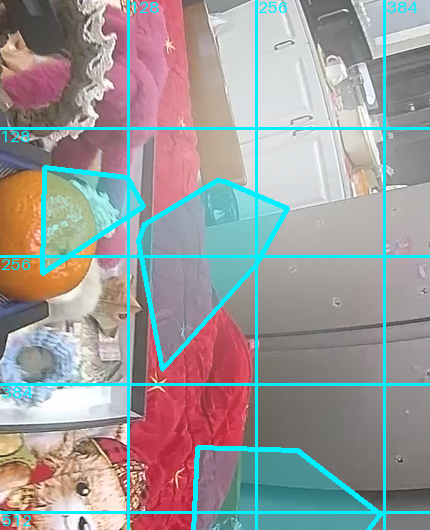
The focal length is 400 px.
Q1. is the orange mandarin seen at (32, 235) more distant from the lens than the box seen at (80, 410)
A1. Nope

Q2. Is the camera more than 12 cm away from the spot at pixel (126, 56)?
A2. Yep

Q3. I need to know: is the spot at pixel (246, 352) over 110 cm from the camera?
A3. Nope

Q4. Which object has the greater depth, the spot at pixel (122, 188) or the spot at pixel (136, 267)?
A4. The spot at pixel (136, 267)

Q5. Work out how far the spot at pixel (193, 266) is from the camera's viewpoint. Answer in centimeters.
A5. 48.5 cm

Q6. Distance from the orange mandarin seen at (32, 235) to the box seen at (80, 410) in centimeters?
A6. 23.5 cm

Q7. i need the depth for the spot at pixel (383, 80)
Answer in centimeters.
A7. 199.8 cm

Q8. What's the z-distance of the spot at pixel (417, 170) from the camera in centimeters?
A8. 184.3 cm

